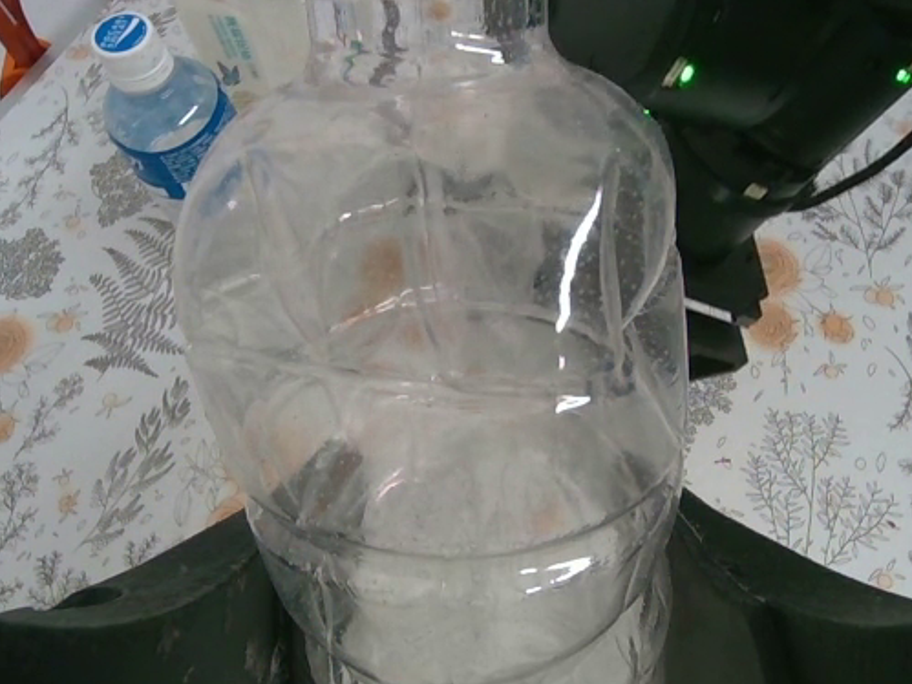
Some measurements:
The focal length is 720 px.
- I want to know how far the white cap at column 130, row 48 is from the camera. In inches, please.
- 12.9 inches.
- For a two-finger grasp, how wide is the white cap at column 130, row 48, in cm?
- 2.8 centimetres.
